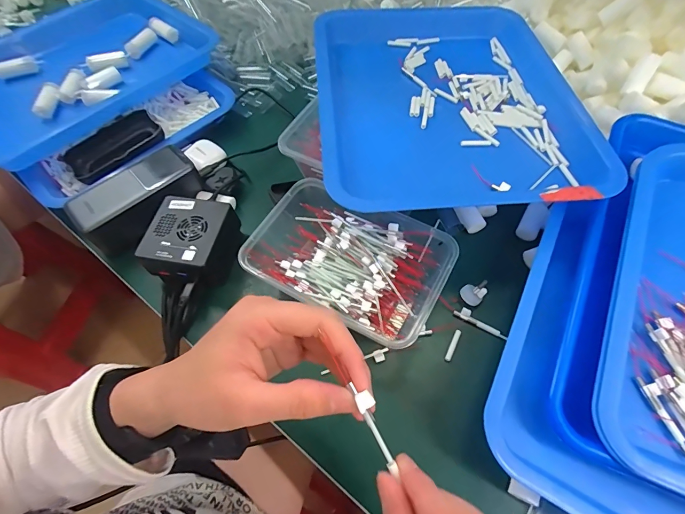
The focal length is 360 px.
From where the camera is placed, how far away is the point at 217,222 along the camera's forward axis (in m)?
0.356

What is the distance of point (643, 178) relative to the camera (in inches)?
12.42

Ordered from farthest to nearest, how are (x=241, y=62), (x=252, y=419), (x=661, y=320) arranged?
(x=241, y=62) > (x=661, y=320) > (x=252, y=419)

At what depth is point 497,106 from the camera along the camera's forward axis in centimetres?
40.2

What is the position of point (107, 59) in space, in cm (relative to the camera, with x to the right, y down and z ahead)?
(-31.4, -26.3, 49.4)

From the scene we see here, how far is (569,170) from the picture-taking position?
1.152ft

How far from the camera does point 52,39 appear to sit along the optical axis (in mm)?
553

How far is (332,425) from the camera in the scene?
30.3 cm

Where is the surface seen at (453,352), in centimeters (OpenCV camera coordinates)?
(10.1, 8.7, 32.7)

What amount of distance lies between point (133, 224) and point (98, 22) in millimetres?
376

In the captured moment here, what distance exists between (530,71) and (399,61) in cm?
15.5

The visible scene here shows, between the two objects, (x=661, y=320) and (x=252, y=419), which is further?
(x=661, y=320)

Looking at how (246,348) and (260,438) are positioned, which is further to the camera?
(260,438)

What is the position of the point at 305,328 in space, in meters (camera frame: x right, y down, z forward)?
(-0.019, 0.036, 0.185)

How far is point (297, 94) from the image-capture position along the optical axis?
0.531 metres

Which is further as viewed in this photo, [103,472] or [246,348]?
[103,472]

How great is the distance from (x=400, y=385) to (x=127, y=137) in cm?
43.1

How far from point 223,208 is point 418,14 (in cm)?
36.2

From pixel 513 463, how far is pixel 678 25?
0.487 m

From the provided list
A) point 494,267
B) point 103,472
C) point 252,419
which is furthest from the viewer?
point 494,267

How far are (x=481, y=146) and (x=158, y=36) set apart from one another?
487 millimetres

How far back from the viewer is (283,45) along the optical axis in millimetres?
534

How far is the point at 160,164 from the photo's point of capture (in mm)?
408
